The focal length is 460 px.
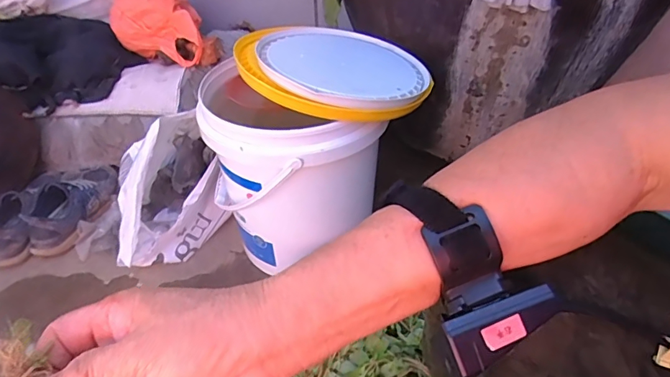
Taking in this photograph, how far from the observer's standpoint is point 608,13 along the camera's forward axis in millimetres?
682

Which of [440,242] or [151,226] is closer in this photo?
[440,242]

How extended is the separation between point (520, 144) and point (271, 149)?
1.337ft

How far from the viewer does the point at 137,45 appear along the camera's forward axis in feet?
3.749

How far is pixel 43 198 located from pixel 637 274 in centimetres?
111.7

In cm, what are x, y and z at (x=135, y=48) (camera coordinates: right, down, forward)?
(-50.2, -35.1, 115.2)

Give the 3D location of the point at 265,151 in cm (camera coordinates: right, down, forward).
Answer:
(-9.4, -5.0, 62.4)

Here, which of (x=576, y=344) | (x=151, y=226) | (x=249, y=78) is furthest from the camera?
(x=151, y=226)

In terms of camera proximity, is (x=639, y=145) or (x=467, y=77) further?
(x=467, y=77)

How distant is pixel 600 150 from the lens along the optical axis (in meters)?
0.248

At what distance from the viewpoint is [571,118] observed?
0.264 m

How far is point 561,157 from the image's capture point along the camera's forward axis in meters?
0.251

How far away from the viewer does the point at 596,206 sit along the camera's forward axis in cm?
25.4

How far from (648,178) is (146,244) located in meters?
0.800

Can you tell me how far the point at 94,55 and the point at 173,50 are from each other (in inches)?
7.10

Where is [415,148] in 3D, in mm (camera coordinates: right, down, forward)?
(190, -93, 1084)

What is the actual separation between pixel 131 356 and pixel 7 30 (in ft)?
3.702

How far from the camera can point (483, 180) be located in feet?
0.836

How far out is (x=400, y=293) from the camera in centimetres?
24.4

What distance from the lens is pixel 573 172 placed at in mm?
248

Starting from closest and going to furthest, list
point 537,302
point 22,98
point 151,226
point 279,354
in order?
1. point 279,354
2. point 537,302
3. point 151,226
4. point 22,98

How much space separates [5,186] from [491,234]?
1.044 m

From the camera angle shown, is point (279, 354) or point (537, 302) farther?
point (537, 302)
